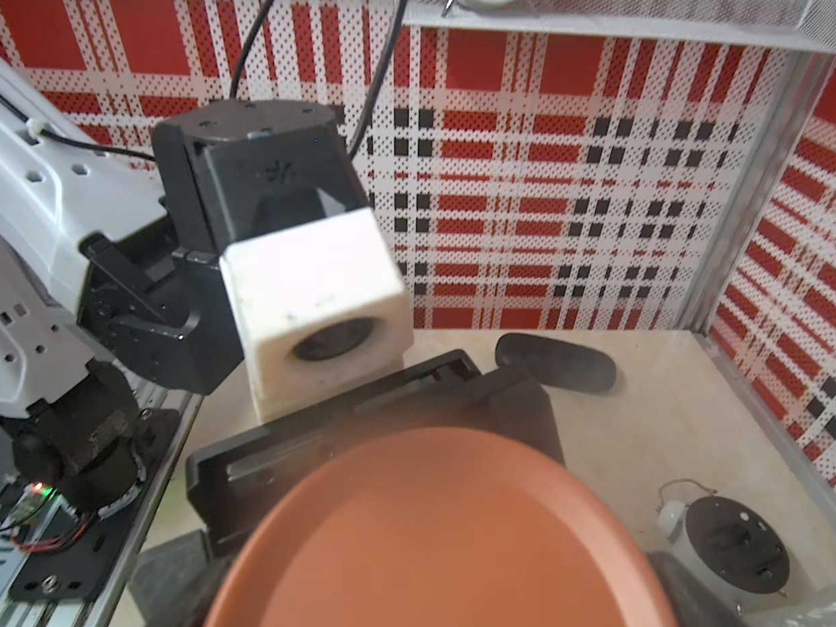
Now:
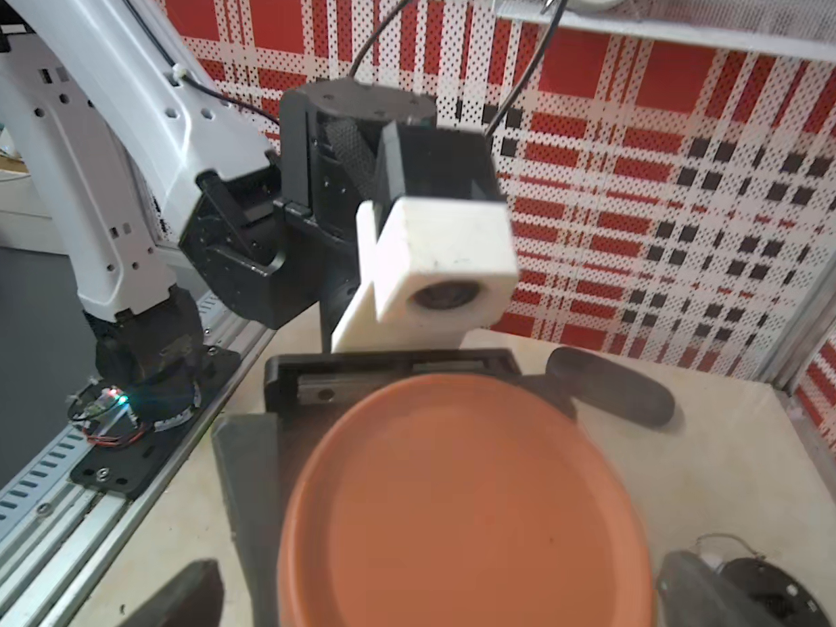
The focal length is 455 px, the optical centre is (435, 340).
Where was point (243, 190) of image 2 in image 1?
moved
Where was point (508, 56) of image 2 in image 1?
[411, 58]
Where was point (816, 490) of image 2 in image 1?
[742, 419]
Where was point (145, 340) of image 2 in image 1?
[69, 429]
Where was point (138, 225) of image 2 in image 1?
[33, 304]
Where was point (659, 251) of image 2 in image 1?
[578, 227]
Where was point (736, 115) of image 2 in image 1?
[630, 93]
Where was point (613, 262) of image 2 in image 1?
[538, 243]
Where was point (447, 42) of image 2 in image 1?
[347, 49]
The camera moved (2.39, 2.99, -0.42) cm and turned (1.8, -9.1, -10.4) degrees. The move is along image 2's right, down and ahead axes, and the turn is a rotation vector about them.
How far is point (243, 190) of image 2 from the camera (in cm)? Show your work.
Same point in image 1: it moved, so can't triangulate
Estimated depth ≈ 24.8 cm
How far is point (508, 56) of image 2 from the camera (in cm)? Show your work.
Same point in image 1: (411, 58)
Lens distortion: small, but non-square pixels can throw off triangulation
Estimated depth ≈ 53.2 cm
